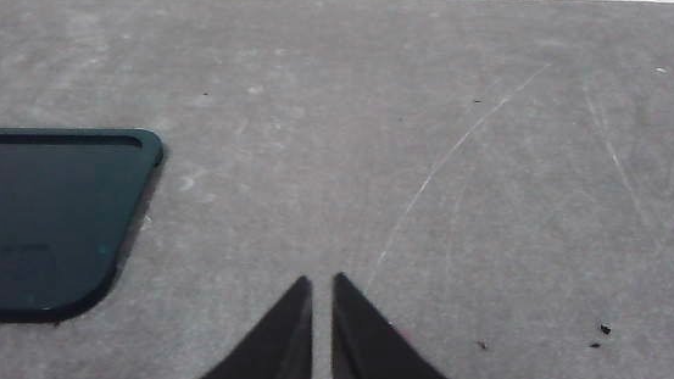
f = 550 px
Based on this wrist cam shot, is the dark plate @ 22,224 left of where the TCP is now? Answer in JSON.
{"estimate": true}
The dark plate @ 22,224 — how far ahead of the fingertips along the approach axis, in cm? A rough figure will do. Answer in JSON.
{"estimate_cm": 17}
